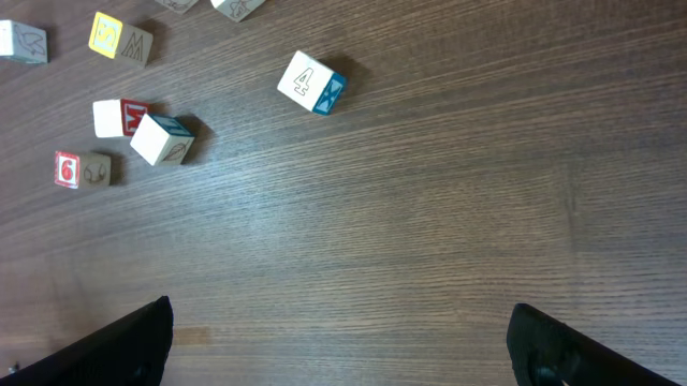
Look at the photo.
> The cube at pixel x=120, y=41, relative to the gripper: left side or right side?
Left
> Along the gripper's pointing direction, would the cube at pixel x=120, y=41 lie beyond a 20 in advance?
Nope
> hand lined up w/ the block at pixel x=311, y=84 to within 0.8 in?
Nope
